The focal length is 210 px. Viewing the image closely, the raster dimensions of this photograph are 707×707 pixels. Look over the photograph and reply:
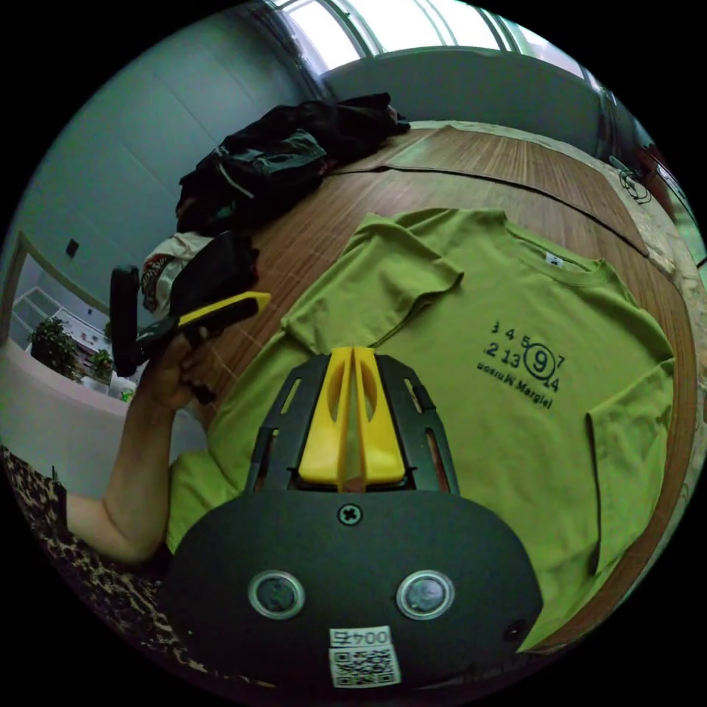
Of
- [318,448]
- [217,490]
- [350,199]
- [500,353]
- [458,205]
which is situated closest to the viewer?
[318,448]

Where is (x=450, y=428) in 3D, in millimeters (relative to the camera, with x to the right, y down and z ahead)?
(89, 65, 176)

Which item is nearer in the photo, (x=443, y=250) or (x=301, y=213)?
(x=443, y=250)

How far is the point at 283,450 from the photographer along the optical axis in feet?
0.217

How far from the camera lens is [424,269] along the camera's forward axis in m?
0.253

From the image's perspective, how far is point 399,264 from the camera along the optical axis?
0.884 ft

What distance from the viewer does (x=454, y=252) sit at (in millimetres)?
247

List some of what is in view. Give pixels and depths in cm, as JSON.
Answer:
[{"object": "t-shirt", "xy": [515, 412], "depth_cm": 15.8}]

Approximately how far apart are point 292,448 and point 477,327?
0.217 m

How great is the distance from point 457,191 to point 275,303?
42.1 centimetres

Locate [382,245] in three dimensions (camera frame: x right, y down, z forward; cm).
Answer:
(4.1, -17.8, 29.0)

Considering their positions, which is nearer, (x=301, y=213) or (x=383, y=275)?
(x=383, y=275)

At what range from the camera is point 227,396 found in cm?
27.6

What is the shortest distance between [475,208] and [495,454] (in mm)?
382

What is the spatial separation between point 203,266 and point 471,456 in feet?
2.091

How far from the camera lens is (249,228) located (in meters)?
0.551

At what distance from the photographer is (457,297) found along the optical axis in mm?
222

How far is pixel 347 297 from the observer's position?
0.272 m
